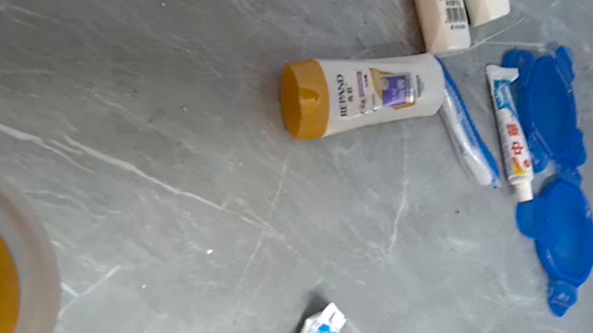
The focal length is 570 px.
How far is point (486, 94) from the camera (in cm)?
46.1
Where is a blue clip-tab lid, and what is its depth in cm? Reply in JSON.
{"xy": [546, 102], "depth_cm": 49.2}
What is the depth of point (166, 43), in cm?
29.4
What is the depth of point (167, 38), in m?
0.295
